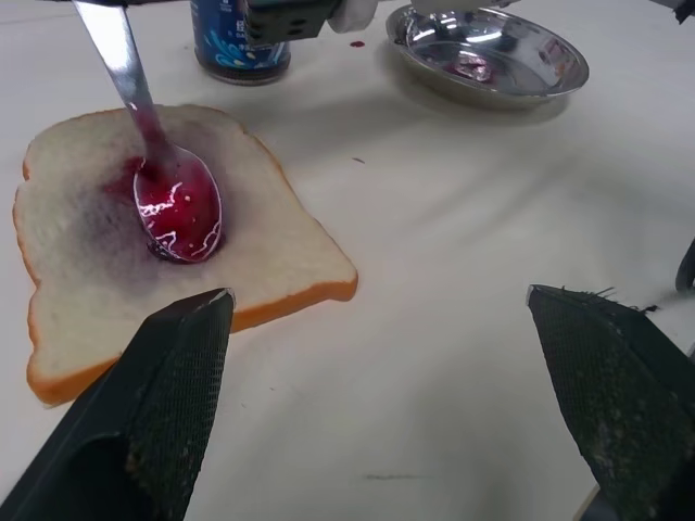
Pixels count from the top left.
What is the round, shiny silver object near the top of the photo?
A metal bowl.

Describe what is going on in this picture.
A metal utensil is spreading something dark red onto food lying on a white table. A shiny bowl and the bottom of a blue can are farther back. The dark jaws of a gripper reach in from the lower corners.

From where this photo was taken, how far away is the spoon at (163,183)? I need it in centimetres.
14.7

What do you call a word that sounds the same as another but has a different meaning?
It is called a homophone.

depth of the spot at (311,156)
I need it in centimetres.
22.6

How much further from the lens than the spot at (74,440) is the spot at (353,116)? I need it in centimetres.
20.4

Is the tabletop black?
No, it's white.

